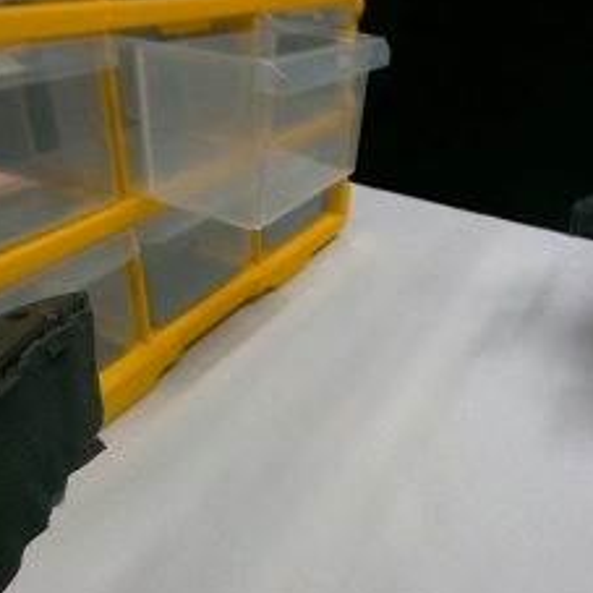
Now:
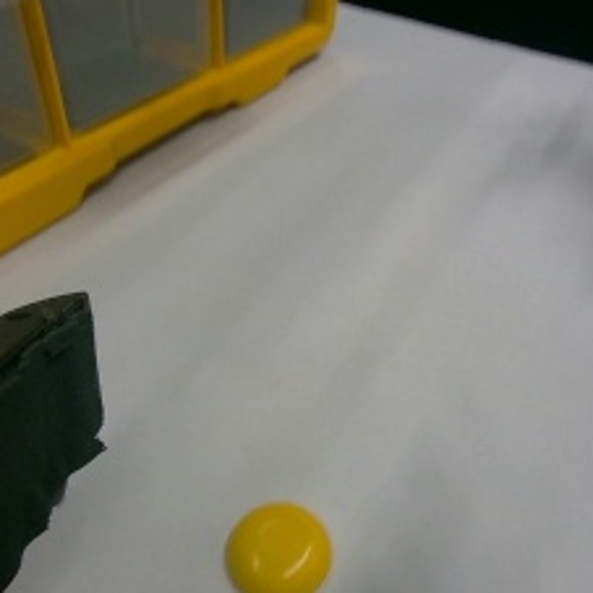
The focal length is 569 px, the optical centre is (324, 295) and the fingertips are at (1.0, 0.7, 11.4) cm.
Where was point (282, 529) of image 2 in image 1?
out of view
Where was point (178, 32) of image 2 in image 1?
[227, 236]
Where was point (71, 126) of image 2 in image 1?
[152, 325]
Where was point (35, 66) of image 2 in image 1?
[131, 288]
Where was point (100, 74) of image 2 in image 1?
[170, 279]
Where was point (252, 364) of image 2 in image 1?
[285, 518]
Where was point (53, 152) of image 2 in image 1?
[138, 348]
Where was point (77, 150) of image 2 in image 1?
[155, 344]
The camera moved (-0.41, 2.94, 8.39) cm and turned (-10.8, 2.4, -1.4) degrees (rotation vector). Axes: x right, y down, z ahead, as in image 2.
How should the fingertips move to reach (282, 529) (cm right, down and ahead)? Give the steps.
Same point in image 1: out of view, so can't triangulate
Depth by eye ≈ 16.0 cm
Right of the camera = (x - centre x) * depth / focal length = (282 - 324) * 16.0 / 569 = -1.2 cm
Down from the camera = (y - centre y) * depth / focal length = (529 - 295) * 16.0 / 569 = 6.6 cm
From the fingertips = (right, down, depth) - fingertips = (-1.2, 6.6, 16.0) - (1.0, 0.7, 11.4) = (-2.2, 5.9, 4.6) cm
Between the fingers? no
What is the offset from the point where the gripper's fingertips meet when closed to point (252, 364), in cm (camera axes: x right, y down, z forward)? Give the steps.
Same point in image 1: (285, 518)
Lens distortion: small
Corrected for the turn = (285, 518) rotated by (10.8, -2.4, 1.4) degrees = (260, 401)
Shift in y = 401 - 364 = 37 px
Pixels from centre = 401 - 295 = 106 px
Depth = (focal length * move down - pixels from centre * move ahead) / shift = (569 * 2.94 - 106 * 8.39) / 37 = (1672.86 - 889.34) / 37 = 783.52 / 37 = 21.2 cm
Right of the camera = (x - centre x) * depth / focal length = (252 - 324) * 21.2 / 569 = -2.7 cm
Down from the camera = (y - centre y) * depth / focal length = (364 - 295) * 21.2 / 569 = 2.6 cm
From the fingertips = (right, down, depth) - fingertips = (-2.7, 2.6, 21.2) - (1.0, 0.7, 11.4) = (-3.7, 1.9, 9.8) cm
Between the fingers? no
